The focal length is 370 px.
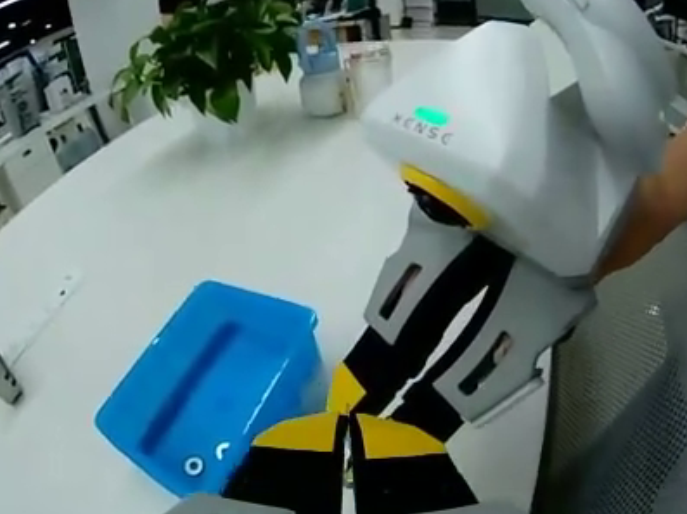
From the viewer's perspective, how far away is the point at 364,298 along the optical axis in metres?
0.35

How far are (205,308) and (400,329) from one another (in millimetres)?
224

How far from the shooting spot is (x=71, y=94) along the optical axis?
219.8 centimetres

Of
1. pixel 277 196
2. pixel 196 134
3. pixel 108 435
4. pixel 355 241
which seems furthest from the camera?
pixel 196 134

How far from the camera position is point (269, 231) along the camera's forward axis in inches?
17.64

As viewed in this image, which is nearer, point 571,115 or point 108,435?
point 571,115

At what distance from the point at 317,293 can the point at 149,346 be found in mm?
168

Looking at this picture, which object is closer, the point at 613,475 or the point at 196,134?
the point at 613,475

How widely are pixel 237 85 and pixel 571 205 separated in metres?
0.65

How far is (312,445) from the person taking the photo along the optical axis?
0.09 metres

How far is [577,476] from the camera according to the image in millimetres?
185

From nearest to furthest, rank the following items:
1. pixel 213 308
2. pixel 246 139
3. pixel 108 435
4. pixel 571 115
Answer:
pixel 571 115 < pixel 108 435 < pixel 213 308 < pixel 246 139

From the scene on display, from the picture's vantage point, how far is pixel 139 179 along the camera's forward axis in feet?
2.11

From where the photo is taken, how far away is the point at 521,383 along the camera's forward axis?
0.356ft

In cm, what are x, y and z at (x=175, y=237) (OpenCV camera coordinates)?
(-23.2, -2.4, 46.7)

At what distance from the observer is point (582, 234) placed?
7.4 cm

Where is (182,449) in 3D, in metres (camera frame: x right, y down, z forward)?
(-0.129, 0.156, 0.244)

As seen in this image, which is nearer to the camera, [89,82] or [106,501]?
[106,501]

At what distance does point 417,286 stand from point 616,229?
80 mm

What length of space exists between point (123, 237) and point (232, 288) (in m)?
0.31

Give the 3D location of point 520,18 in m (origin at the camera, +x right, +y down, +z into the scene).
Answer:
(2.494, -3.336, 3.904)

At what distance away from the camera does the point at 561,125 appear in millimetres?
65

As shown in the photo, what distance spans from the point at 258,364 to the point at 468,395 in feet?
0.72
